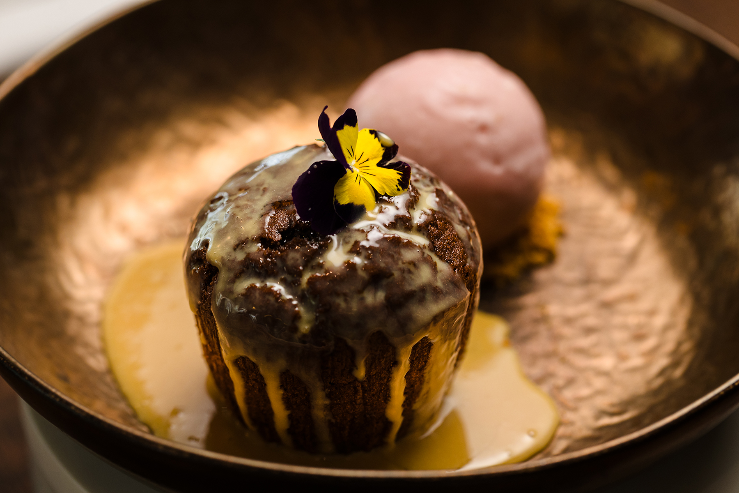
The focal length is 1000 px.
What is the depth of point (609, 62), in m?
0.333
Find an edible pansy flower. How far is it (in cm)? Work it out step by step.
Pixel: (349, 174)
Opposite edges: (310, 224), (383, 133)
Size in the image = √((383 - 310)² + (224 - 133)²) = 117 px
True size ≈ 2.5 cm
Distance = focal length × true size / size in the image = 1000 × 2.5 / 117 = 21.4 cm
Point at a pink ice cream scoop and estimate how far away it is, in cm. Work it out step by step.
Pixel: (463, 130)
Opposite edges: (388, 63), (537, 196)
Size in the image = √((537 - 388)² + (196 - 63)²) = 200 px
True size ≈ 5.6 cm
Distance = focal length × true size / size in the image = 1000 × 5.6 / 200 = 28.0 cm
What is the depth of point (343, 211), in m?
0.209
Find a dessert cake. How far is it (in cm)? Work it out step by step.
Pixel: (332, 300)
Opposite edges: (285, 152), (380, 445)
Size in the image = √((380 - 285)² + (445 - 152)²) = 308 px
True size ≈ 6.6 cm
Distance = focal length × true size / size in the image = 1000 × 6.6 / 308 = 21.4 cm
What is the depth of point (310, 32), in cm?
34.4
